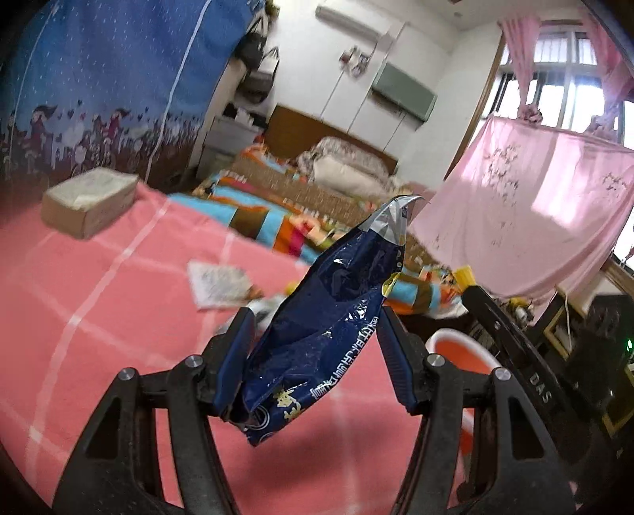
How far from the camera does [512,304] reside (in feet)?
2.364

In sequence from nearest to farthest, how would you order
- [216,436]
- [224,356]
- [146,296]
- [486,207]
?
[224,356]
[216,436]
[146,296]
[486,207]

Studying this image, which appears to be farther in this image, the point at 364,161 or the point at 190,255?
the point at 364,161

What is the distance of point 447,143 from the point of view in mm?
1764

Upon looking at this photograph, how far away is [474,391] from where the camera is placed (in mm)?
60

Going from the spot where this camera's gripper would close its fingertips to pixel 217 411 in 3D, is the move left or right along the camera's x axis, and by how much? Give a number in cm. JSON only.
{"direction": "left", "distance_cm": 2.9}

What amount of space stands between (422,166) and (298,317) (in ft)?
7.935

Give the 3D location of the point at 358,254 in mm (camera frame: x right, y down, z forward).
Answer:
(23, 1, 117)

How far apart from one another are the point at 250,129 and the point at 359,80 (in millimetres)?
1288

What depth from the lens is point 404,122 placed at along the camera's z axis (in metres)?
2.284

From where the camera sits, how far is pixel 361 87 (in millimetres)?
2089

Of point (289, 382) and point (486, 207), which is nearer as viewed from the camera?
point (289, 382)

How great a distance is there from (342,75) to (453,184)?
1582mm

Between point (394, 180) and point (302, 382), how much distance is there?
2.370m

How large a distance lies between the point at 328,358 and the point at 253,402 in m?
0.036

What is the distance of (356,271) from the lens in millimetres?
116

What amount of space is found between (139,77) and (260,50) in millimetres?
1258

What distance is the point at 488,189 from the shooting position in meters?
1.254

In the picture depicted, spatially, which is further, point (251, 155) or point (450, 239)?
point (251, 155)

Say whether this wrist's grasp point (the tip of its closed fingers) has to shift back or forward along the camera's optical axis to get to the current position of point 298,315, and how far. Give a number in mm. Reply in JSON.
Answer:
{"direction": "back", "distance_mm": 25}

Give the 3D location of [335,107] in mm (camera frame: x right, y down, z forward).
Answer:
(241, -1493, 2184)

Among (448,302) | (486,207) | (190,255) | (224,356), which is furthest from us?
(486,207)

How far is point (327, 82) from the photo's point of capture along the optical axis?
204.8cm

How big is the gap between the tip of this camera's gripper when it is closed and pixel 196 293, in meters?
0.120

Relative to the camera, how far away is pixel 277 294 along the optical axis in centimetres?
25.8

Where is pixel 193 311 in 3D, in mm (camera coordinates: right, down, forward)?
(-99, 49, 184)

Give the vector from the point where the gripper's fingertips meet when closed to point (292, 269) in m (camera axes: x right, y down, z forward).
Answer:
(-0.026, -0.013, 0.188)
